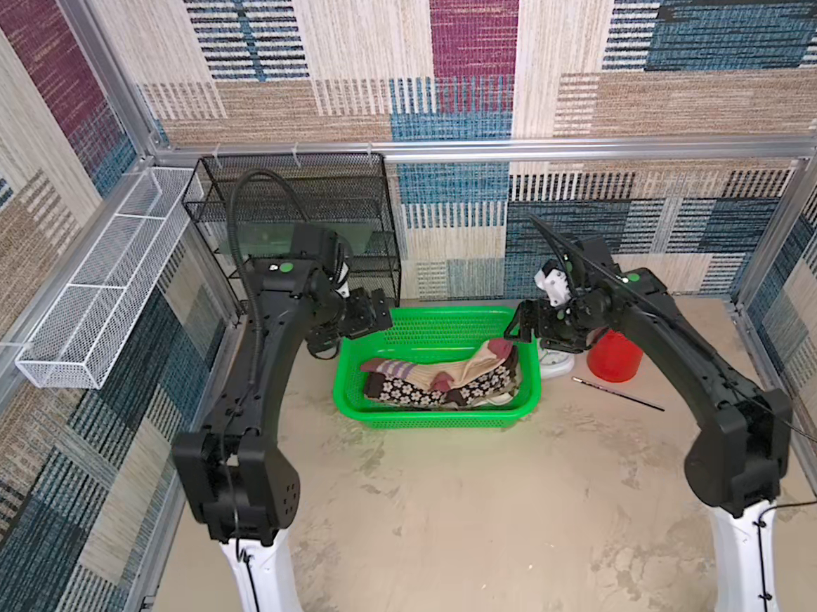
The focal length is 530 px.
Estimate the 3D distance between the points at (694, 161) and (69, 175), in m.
1.037
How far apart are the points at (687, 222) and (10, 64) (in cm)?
112.9
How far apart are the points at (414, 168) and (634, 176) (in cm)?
42.4
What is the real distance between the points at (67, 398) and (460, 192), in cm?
73.6
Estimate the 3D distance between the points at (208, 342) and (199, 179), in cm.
38.1
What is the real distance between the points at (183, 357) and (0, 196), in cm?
45.9
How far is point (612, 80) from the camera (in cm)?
88.2
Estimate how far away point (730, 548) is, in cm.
61.6
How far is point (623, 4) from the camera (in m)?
0.788
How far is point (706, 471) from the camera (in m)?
0.580
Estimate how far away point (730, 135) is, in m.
0.959
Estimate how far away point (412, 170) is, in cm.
101.0
